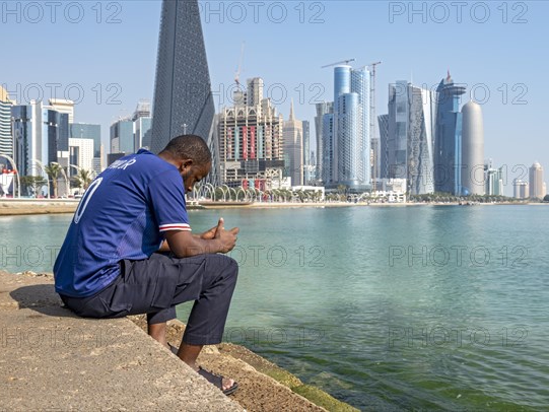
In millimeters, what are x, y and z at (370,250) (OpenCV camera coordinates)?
(5297, 2426, 30607)

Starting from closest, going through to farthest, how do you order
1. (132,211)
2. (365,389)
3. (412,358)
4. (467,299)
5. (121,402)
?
(121,402) → (132,211) → (365,389) → (412,358) → (467,299)

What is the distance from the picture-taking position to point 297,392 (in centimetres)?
470

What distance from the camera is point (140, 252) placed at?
128 inches

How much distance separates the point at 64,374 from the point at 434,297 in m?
12.7

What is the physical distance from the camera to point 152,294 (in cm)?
324

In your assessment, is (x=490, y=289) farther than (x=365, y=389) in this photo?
Yes

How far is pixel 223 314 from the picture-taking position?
134 inches

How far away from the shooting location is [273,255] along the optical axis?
2541 centimetres

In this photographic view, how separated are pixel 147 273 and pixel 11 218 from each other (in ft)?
210

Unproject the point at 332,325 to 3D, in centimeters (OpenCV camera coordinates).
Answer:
(104, 214, 1002)

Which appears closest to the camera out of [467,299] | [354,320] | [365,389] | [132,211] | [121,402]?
[121,402]

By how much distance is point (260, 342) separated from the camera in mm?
8334

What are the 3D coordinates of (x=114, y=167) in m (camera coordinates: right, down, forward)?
(-0.93, -0.22, 3.28)

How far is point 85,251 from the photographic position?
10.3 feet

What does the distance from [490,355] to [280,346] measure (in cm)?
307

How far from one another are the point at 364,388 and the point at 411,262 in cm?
1842

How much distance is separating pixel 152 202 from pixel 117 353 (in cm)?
82

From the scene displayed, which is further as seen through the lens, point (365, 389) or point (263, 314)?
point (263, 314)

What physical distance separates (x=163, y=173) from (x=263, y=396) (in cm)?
172

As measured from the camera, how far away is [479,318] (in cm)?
1150

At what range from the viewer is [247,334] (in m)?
9.00
